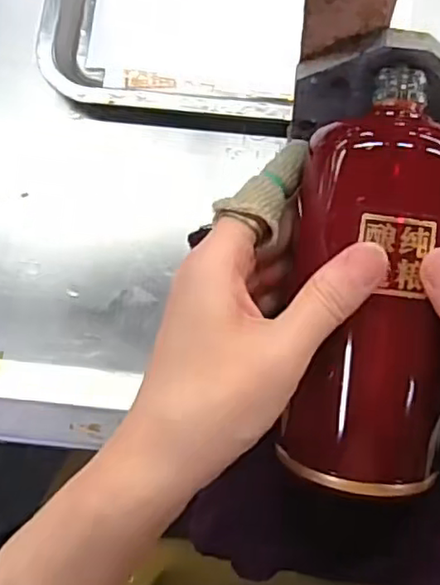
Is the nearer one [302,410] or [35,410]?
[302,410]

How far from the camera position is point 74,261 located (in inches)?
15.85

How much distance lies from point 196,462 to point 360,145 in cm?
14.9

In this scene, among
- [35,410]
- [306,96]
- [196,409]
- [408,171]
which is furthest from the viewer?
[35,410]

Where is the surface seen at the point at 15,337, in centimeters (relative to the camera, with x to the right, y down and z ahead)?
(-12.0, 2.5, 39.7)

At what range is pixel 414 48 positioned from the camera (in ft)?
0.890

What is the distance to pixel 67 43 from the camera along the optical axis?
414 mm

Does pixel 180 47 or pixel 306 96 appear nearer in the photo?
pixel 306 96

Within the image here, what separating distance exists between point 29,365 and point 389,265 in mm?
230

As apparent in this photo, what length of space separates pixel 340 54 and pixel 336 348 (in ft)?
0.460

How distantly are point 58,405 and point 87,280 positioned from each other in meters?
0.073

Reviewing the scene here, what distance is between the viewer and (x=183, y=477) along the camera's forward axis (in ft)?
0.819

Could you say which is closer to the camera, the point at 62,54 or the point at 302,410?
the point at 302,410

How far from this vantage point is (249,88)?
1.336 ft

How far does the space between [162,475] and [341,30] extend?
204 millimetres

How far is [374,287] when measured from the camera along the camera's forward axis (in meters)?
0.256

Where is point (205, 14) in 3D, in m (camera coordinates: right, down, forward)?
(-0.011, -0.191, 0.422)

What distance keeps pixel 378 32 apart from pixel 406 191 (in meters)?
0.075

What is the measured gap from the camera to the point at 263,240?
28.8cm

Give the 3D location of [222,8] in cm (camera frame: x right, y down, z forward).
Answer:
(0.1, -19.6, 42.1)

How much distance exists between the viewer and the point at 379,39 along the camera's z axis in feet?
0.905

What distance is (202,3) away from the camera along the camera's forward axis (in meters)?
0.423

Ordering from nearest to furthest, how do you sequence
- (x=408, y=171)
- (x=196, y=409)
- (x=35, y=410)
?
(x=196, y=409) < (x=408, y=171) < (x=35, y=410)
